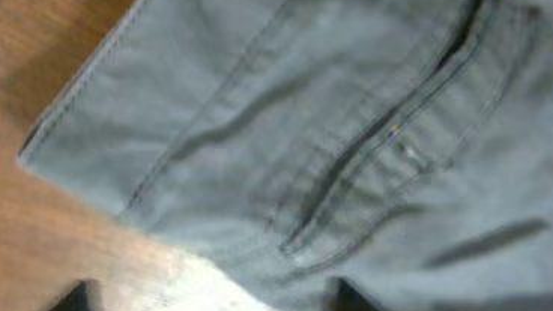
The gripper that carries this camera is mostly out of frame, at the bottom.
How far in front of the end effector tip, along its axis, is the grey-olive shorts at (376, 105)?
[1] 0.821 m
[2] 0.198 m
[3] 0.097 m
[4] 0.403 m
3

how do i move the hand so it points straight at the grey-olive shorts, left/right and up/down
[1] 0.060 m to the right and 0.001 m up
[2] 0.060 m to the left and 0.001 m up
1

